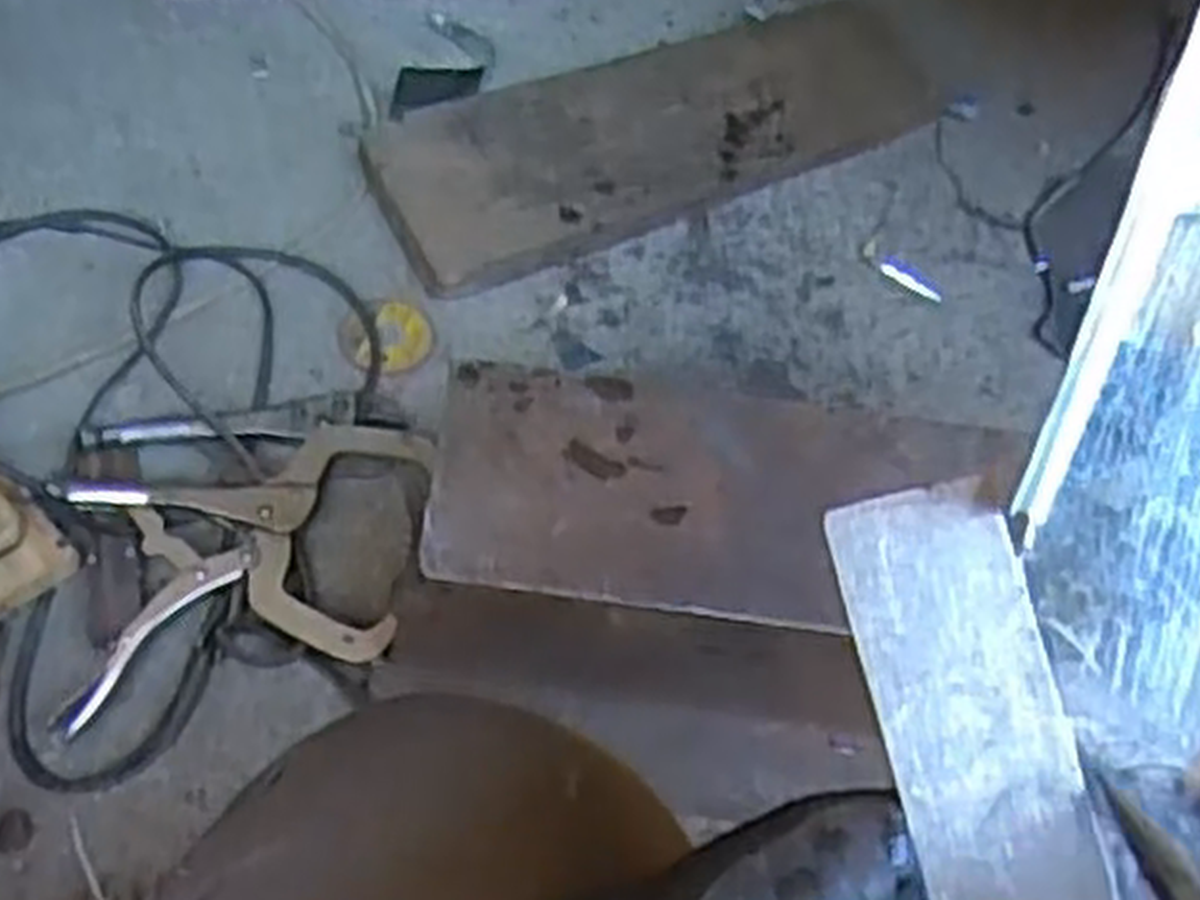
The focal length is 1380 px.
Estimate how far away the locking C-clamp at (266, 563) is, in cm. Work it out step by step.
Edges: (53, 736), (432, 443)
Real size: about 29.8 cm
Size in the image = sqrt((432 - 53)^2 + (736 - 443)^2) = 479 px
Depth = focal length * real size / size in the image = 1380 * 29.8 / 479 = 85.9 cm
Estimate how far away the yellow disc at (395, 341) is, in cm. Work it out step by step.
Edges: (336, 336), (434, 336)
Real size: about 7.1 cm
Size in the image = 434 - 336 = 98 px
Depth = focal length * real size / size in the image = 1380 * 7.1 / 98 = 100.0 cm
